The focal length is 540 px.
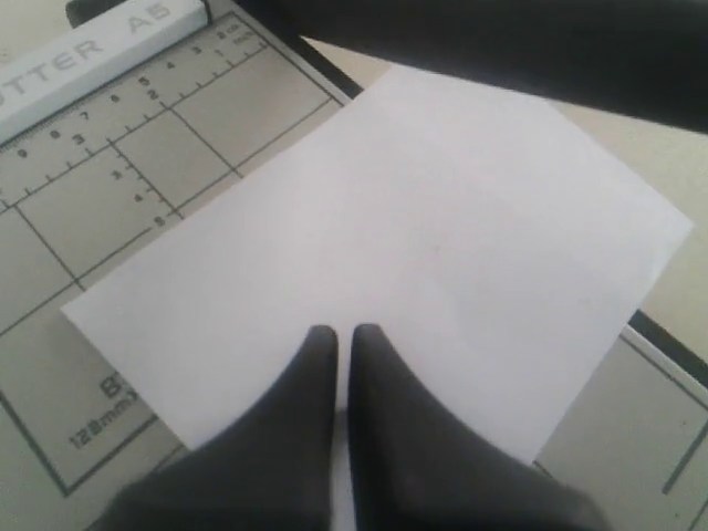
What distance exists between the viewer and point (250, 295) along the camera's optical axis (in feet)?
0.47

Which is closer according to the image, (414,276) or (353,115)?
(414,276)

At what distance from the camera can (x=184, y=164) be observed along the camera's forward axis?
0.530 ft

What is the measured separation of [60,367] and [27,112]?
0.08 metres

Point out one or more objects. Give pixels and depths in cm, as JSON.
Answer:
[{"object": "paper", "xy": [387, 232], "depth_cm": 15.5}]

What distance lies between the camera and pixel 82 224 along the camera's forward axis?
0.15 metres

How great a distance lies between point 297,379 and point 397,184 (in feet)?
0.28

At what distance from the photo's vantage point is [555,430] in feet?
0.43

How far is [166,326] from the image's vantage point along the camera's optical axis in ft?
0.45

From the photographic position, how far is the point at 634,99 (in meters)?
0.11

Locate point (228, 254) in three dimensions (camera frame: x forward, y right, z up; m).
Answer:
(0.148, -0.034, -0.004)

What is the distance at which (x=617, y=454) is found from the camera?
12.9 centimetres

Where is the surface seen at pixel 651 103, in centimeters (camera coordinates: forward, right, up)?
(10.6, 5.8, 2.7)

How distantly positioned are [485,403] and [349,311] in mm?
40

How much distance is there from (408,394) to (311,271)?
66mm

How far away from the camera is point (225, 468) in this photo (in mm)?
63

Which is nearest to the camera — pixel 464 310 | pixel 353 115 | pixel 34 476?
pixel 34 476
